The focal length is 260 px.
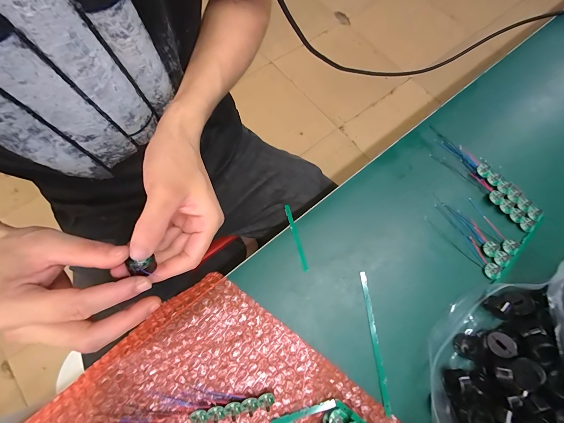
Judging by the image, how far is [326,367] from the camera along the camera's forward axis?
230mm

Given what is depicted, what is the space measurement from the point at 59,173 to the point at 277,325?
28.6 cm

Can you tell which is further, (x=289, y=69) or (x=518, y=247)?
(x=289, y=69)

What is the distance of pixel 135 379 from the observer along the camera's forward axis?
0.732 feet

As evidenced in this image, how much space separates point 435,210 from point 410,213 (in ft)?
0.087

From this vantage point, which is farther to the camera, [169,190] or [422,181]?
[422,181]

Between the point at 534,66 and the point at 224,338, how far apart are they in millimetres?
775

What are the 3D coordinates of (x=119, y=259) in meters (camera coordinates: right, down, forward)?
(-0.124, 0.037, 0.199)

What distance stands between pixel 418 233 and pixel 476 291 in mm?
76

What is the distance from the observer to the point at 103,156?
29.0 cm

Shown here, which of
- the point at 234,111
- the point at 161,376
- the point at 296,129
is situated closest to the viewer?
the point at 161,376

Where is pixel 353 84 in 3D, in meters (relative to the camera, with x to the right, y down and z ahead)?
(0.386, -0.686, 1.407)

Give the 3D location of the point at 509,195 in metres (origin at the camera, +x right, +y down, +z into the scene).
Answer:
(0.253, -0.018, 0.289)

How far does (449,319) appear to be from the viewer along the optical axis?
0.252 metres

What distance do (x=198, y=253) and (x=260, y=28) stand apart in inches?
10.98

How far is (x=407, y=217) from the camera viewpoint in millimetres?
286

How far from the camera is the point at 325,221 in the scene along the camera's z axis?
0.289m

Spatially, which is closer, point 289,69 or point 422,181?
point 422,181

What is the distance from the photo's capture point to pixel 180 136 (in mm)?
224

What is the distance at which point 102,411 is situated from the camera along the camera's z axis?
0.204 meters

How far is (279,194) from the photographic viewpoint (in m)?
0.454

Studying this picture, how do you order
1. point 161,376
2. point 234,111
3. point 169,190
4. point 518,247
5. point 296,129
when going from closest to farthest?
point 169,190 → point 161,376 → point 518,247 → point 234,111 → point 296,129

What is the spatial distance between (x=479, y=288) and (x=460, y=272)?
22mm
